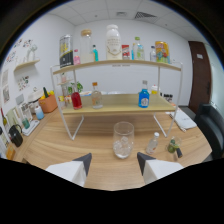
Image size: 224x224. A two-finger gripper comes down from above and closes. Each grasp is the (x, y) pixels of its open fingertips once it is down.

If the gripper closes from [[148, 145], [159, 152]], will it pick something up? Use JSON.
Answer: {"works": false, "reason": "misses"}

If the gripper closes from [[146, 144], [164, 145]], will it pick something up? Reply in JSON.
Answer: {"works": false, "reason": "slips"}

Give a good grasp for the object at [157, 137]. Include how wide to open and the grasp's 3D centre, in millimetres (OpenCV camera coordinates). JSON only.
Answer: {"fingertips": [[148, 139], [159, 142]], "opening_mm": 44, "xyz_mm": [151, 102, 278]}

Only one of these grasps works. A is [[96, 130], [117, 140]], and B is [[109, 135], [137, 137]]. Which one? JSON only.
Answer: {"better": "B", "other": "finger_hits_object"}

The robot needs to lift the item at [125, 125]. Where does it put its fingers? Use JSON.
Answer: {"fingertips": [[110, 134], [136, 135]]}

